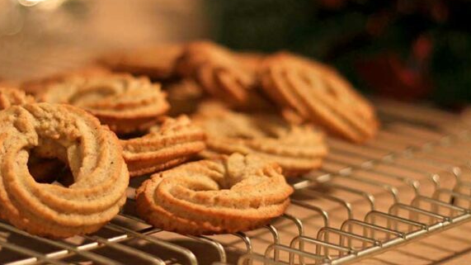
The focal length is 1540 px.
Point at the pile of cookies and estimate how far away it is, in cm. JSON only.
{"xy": [140, 134], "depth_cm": 64.4}
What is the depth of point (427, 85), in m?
0.83
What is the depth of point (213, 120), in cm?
68.3
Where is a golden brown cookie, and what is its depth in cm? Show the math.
Pixel: (214, 196)
Edges: (136, 203), (291, 188)
Size in pixels = sqrt((291 - 136)**2 + (203 - 188)**2) = 156 px
Physical size ~ 5.9 cm
Depth = focal length * physical size / size in pixels = 1540 * 5.9 / 156 = 58.2 cm
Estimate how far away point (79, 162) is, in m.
0.58
